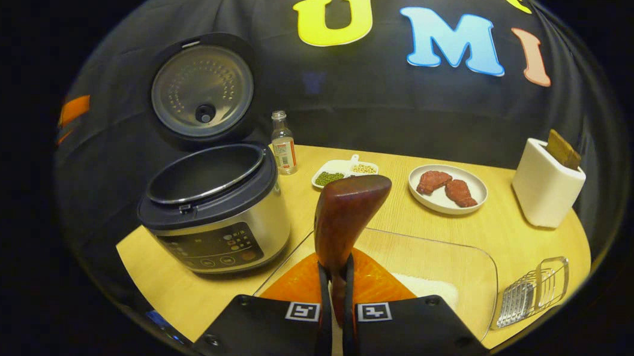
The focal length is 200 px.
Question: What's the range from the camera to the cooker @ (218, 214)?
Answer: 0.173 metres.

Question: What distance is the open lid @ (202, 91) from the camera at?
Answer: 0.269 metres.

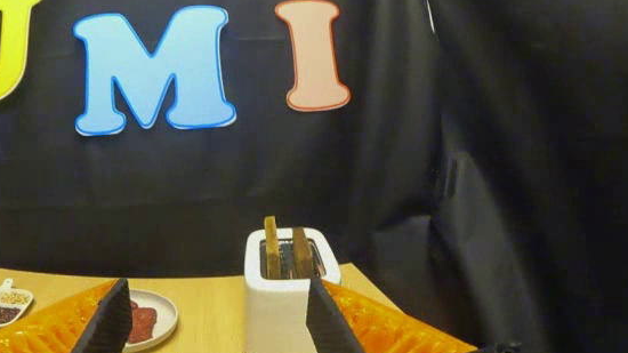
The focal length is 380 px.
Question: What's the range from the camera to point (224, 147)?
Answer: 0.821 metres.

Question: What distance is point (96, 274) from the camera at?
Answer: 0.751 metres.

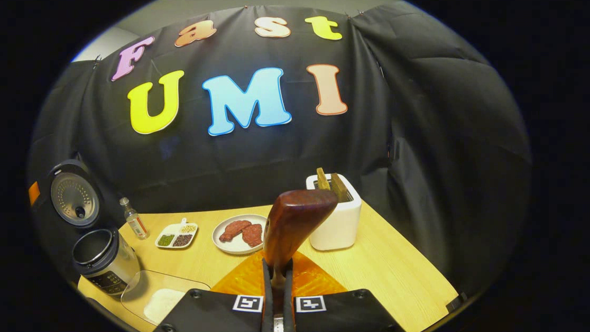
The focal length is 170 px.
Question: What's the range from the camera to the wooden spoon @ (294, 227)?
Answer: 0.079 metres.

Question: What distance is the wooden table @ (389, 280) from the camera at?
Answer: 0.259 metres.

